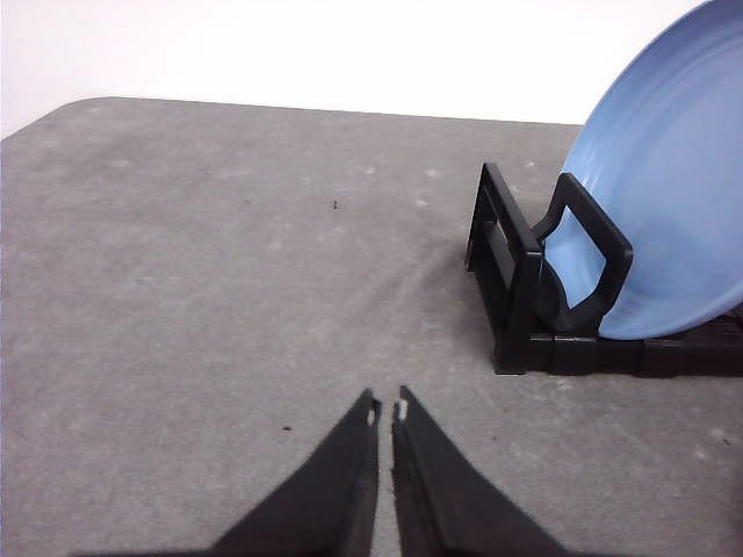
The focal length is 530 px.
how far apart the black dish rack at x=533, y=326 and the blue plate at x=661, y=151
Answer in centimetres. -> 15.2cm.
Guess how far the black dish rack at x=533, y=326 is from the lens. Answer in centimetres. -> 29.9cm.
